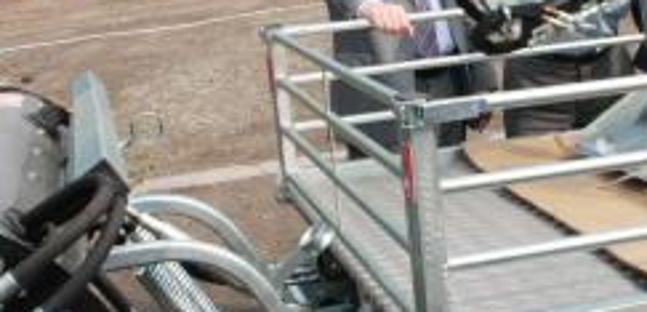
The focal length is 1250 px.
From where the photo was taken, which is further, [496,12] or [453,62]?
[453,62]

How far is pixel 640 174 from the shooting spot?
3.51 m

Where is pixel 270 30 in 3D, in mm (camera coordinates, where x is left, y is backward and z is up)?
(165, -3980, 395)

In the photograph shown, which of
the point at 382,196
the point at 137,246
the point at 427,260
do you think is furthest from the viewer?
the point at 382,196

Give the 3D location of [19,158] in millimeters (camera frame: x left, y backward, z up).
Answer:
(813, -3489, -6)

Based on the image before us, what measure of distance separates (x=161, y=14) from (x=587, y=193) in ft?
42.5

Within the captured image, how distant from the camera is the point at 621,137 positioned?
3.71 meters

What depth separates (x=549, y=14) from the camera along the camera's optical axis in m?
3.35

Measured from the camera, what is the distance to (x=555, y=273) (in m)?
2.94

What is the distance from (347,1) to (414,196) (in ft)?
5.74

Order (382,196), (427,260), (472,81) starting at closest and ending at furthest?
1. (427,260)
2. (382,196)
3. (472,81)

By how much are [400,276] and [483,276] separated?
8.3 inches

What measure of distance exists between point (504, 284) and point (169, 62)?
9.59 m

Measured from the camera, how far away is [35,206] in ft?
9.71

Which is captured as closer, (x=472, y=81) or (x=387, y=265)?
(x=387, y=265)

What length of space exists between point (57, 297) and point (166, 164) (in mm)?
5631

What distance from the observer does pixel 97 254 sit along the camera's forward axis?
2.78 meters

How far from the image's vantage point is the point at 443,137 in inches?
178

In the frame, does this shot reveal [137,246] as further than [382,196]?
No

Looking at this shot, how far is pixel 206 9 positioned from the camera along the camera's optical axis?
1611 cm

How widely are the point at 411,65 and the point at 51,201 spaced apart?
1409 mm

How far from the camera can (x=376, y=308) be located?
9.49 ft

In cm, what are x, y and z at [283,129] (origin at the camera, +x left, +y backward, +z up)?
(13, -405, 9)
